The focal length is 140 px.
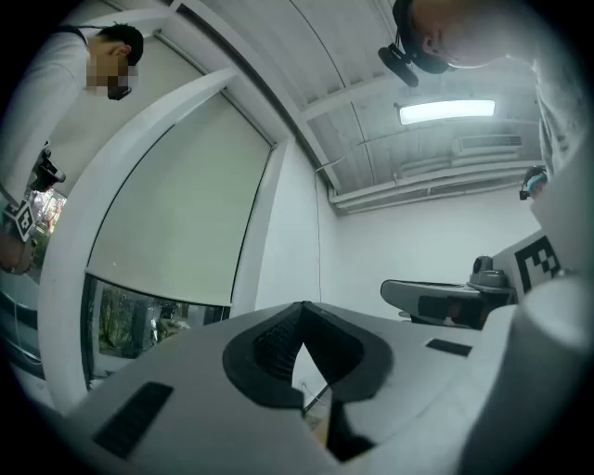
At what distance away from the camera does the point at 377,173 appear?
1773 mm

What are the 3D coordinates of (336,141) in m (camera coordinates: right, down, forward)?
(0.457, -1.139, 1.466)

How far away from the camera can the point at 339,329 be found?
2.65 inches

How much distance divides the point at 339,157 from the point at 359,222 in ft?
3.31

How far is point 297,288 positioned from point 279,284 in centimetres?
20.3

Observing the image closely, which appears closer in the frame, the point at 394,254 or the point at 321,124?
the point at 321,124

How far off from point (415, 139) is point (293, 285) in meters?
2.10

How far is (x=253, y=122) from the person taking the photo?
104.9cm

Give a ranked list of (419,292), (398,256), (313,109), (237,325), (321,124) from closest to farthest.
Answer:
1. (237,325)
2. (419,292)
3. (313,109)
4. (321,124)
5. (398,256)

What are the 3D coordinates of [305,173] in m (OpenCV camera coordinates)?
(0.081, -0.677, 1.448)

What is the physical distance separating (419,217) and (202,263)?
2453mm

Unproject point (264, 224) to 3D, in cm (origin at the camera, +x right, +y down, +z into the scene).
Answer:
(-21.5, -7.5, 86.2)

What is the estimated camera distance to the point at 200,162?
674 millimetres

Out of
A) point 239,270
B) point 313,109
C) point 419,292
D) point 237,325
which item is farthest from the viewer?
point 313,109

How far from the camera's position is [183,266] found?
21.82 inches

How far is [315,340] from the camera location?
0.286 ft

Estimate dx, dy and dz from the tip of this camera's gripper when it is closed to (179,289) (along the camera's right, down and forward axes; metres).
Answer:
(-0.567, 0.201, 0.408)

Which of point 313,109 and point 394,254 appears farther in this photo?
point 394,254

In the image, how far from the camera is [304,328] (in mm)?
97

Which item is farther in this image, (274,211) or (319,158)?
(319,158)

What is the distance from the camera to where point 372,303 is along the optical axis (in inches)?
60.99

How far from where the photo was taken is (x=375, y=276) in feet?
5.45

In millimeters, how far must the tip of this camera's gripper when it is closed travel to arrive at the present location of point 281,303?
801

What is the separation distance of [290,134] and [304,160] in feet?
1.13

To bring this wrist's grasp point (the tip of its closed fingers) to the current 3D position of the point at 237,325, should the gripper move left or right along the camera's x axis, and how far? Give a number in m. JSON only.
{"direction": "left", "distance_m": 0.043}

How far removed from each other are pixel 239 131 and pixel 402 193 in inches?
83.09

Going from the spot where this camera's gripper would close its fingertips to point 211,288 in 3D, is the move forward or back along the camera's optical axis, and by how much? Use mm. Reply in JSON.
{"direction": "forward", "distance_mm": 548}
